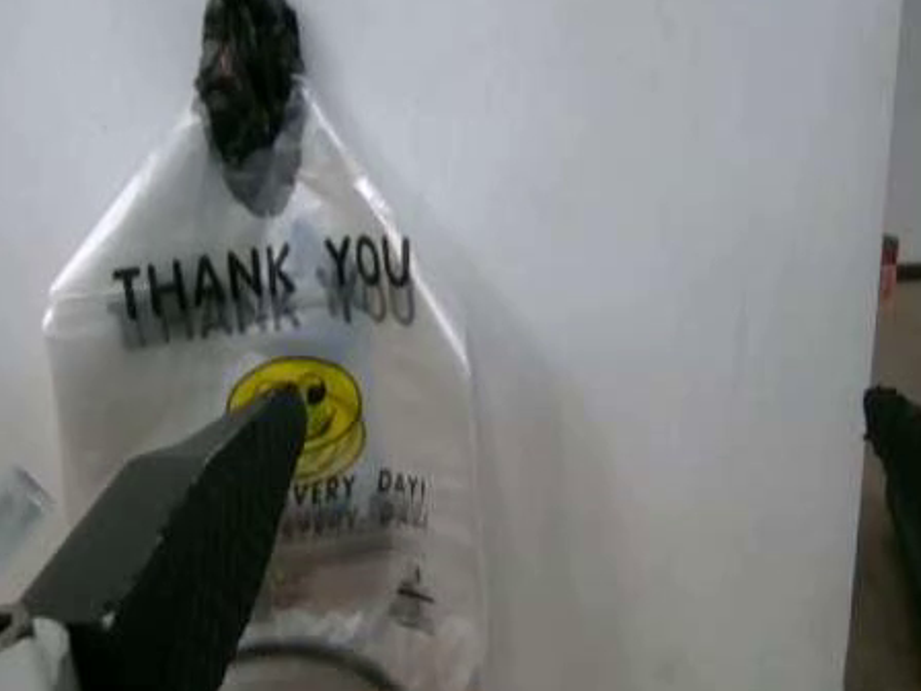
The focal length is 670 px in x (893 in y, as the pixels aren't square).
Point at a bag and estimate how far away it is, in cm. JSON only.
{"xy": [251, 266], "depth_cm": 52.3}
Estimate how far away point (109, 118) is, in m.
0.521
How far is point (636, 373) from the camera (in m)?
0.574
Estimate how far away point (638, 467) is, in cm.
59.2
